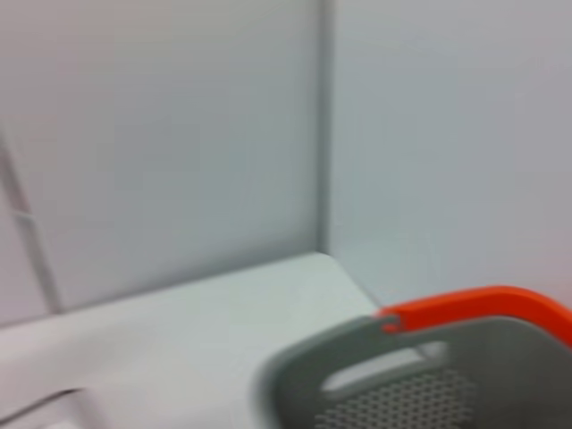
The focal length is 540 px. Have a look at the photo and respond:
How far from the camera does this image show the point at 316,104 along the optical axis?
67.5 cm

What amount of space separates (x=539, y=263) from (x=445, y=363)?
112mm

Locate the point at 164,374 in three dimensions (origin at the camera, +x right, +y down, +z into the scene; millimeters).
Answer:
(-141, 175, 602)

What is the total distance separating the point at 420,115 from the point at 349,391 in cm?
27.4

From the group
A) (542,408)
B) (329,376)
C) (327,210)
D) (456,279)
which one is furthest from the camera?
(327,210)

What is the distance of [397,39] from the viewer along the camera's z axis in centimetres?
53.3

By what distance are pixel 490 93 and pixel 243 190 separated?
1.126 feet

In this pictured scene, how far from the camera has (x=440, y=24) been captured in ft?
1.56

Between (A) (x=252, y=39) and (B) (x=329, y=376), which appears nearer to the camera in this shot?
(B) (x=329, y=376)

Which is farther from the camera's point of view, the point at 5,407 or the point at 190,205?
the point at 190,205

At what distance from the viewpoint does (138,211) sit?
0.65 metres

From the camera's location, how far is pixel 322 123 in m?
0.69

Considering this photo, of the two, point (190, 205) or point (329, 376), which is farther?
point (190, 205)

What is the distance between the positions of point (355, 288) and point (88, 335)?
0.34m

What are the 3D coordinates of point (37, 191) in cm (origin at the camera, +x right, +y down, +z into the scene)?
(-27.5, -2.7, 59.3)

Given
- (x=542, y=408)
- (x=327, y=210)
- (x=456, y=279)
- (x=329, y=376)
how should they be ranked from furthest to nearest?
(x=327, y=210) → (x=456, y=279) → (x=542, y=408) → (x=329, y=376)

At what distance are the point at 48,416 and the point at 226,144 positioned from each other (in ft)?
1.15

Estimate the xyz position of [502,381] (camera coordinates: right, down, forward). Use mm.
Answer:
(178, 139, 461)

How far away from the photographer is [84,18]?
52.4 cm

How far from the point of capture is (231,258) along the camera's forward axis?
74.8 cm

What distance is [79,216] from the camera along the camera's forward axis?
2.060 ft

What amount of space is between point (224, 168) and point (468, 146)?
0.30m

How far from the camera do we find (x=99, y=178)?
612 millimetres
